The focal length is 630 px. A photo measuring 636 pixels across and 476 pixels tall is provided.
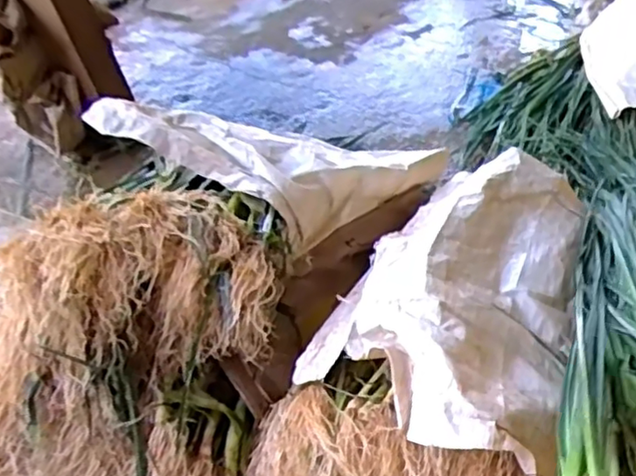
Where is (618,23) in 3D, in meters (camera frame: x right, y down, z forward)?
(0.634, -0.454, 1.275)

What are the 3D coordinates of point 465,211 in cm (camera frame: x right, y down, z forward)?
(19.0, -3.4, 78.3)

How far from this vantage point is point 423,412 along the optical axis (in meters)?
0.577

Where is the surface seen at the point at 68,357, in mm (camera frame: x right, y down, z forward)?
(-250, 132, 738)

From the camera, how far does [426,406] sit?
1.889 ft

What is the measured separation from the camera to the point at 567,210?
87.0 centimetres

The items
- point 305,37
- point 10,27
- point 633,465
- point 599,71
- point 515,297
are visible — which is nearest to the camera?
point 633,465

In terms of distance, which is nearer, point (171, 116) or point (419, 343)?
point (419, 343)

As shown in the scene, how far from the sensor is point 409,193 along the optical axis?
1.016 m

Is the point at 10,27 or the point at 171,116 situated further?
the point at 10,27

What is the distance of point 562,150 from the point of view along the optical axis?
1.170m

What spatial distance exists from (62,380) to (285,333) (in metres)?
0.248

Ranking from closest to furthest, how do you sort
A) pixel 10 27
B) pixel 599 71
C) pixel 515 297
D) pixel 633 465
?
pixel 633 465, pixel 515 297, pixel 599 71, pixel 10 27

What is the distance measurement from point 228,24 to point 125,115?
1.623m

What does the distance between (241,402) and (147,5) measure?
7.022ft

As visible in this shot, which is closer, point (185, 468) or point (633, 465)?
point (633, 465)

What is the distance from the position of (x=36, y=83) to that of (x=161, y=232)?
108.8cm

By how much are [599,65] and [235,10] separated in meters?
1.580

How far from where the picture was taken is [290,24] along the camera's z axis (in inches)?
93.83

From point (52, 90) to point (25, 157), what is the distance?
0.200 metres

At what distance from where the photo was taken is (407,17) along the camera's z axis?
2300 millimetres

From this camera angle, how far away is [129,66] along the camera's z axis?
7.400 feet

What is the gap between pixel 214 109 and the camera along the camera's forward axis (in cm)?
194.3
